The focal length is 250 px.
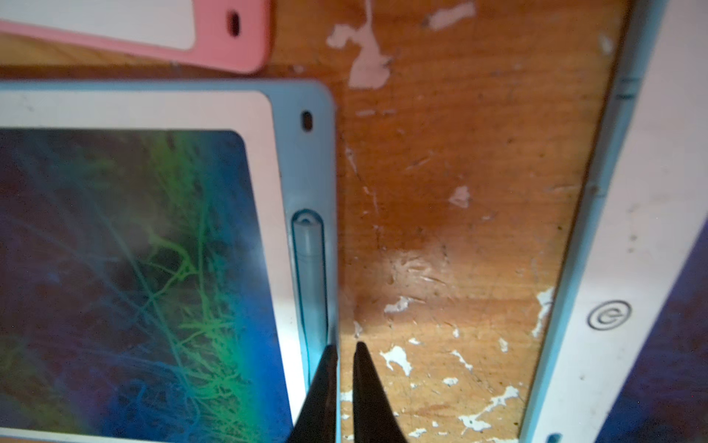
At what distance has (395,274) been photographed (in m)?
0.089

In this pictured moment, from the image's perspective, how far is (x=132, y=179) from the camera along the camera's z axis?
7.5 centimetres

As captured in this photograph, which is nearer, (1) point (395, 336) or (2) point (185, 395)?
(1) point (395, 336)

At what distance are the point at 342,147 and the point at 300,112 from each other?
14 mm

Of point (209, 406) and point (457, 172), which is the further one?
point (209, 406)

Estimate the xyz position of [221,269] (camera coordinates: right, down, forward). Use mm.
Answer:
(-45, 17, 88)

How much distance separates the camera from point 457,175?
0.073 m

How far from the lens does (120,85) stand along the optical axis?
65mm

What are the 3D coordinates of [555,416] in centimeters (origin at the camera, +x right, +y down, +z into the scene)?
(9.3, 8.3, 11.1)

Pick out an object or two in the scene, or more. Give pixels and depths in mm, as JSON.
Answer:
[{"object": "blue-rimmed writing tablet", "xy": [134, 249], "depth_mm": 86}, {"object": "pale blue stylus", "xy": [309, 261], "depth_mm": 84}]

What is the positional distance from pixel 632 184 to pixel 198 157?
12.2 cm

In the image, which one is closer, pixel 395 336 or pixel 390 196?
pixel 390 196

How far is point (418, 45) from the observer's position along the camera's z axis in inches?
2.37

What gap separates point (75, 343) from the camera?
0.355 feet

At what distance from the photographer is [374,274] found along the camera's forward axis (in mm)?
90

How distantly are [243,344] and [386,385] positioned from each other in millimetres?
67

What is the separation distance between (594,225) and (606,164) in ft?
0.057

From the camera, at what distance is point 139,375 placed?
0.116 m
